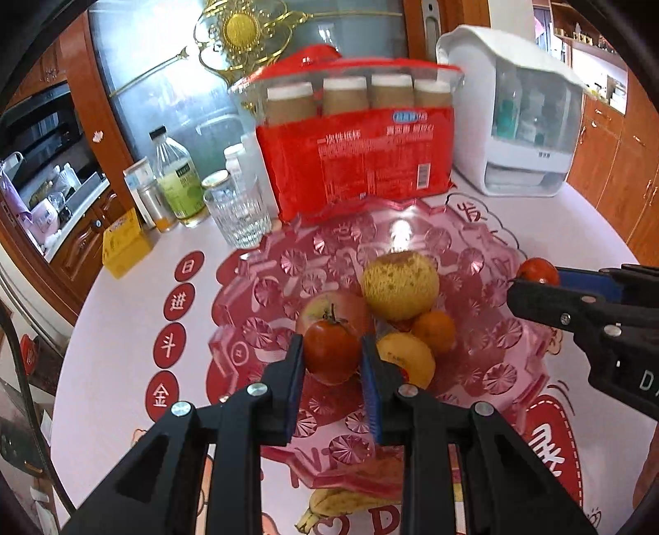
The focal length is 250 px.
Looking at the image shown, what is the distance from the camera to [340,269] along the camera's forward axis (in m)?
0.276

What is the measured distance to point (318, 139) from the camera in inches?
10.55

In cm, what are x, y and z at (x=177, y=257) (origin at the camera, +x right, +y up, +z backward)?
(-25.3, 3.7, -37.2)

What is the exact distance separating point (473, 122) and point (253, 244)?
0.392 meters

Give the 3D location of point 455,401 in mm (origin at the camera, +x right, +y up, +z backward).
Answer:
(99, -95, -161)

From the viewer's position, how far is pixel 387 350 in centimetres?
17.0

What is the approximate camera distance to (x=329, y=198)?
33.5 centimetres

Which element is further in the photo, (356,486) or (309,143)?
(309,143)

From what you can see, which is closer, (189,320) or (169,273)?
(189,320)

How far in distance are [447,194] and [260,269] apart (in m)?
0.329

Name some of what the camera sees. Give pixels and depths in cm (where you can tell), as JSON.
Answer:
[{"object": "green stem", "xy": [333, 317]}, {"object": "pink glass fruit plate", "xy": [500, 372]}, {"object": "yellow fruit", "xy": [406, 359], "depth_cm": 16.3}, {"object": "small orange", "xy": [434, 331], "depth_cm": 19.3}]

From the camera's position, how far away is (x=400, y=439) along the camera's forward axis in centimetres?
6.5

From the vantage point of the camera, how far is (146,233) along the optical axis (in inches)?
17.66

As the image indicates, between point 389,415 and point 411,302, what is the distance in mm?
143

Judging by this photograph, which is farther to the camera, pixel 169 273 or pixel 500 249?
pixel 169 273

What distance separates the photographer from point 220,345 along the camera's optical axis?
175mm

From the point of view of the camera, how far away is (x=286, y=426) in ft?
0.224

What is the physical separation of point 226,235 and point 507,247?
1.166 feet
